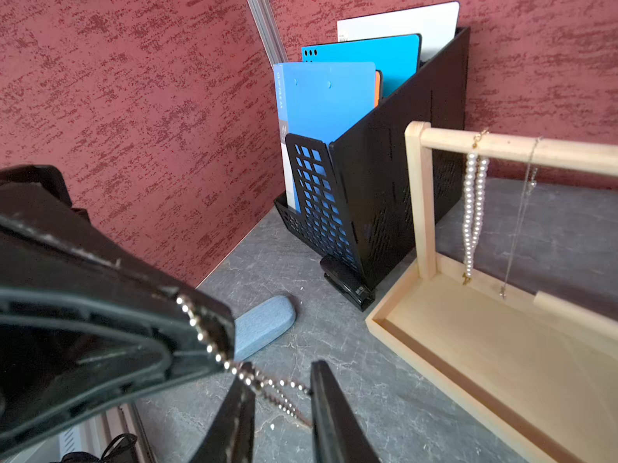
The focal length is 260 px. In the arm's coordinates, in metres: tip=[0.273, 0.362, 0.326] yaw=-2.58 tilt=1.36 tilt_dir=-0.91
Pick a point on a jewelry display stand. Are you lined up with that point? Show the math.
Jewelry display stand: pixel (552, 373)
Where the gripper would land if it went straight down: (283, 377)
Gap right in the image ≈ 0.195 m
Gap up in the image ≈ 0.090 m
Image right, in the arm's axes = (cos(yaw), sin(yaw)) = (cos(-2.58), sin(-2.58)) = (-0.846, -0.533)
Image up, in the arm's axes = (-sin(yaw), cos(yaw)) = (0.533, -0.846)
Move = gap right · image right + gap up · image up = 0.195 · (-0.846, -0.533) + 0.090 · (0.533, -0.846) = (-0.117, -0.180) m
Goal = tip + move = (0.273, 0.362) + (-0.117, -0.180) = (0.156, 0.182) m
Length of the move = √((-0.117)² + (-0.180)²) = 0.215 m
Lined up (within 0.02 m)? 0.215 ≥ 0.02, so no
